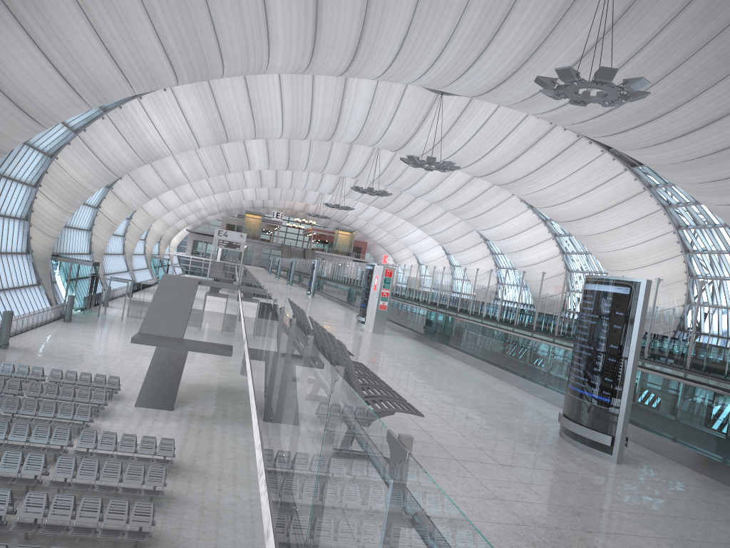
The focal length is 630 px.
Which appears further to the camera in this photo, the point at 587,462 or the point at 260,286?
the point at 260,286

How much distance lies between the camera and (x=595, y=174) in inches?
1832

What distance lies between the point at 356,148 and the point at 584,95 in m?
39.7

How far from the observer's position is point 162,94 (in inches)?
1567

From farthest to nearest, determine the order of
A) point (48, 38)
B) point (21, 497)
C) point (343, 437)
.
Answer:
point (48, 38) > point (21, 497) > point (343, 437)

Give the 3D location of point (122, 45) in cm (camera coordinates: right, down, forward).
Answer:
(-958, -902, 2496)

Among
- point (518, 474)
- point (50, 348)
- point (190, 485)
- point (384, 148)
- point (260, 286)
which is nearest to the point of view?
point (518, 474)

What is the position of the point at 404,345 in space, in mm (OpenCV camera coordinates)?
(931, 1686, 14876)

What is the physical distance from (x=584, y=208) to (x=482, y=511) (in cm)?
4897

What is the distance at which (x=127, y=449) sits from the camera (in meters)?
17.8

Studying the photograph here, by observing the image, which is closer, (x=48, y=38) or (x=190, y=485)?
(x=190, y=485)

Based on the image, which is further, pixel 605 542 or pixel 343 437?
pixel 605 542

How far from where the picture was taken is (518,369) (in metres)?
11.1

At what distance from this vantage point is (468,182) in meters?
63.8

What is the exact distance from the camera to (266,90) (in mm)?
41421

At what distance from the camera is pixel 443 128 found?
1782 inches

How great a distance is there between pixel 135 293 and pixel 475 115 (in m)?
28.8

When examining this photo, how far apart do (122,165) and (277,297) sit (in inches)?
953

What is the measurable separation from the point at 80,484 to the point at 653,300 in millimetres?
13265

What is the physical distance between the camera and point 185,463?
748 inches

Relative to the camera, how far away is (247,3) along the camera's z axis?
24.7m

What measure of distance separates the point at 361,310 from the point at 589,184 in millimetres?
34266

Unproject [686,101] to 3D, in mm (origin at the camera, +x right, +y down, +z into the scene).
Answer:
(14881, -7978, 29294)
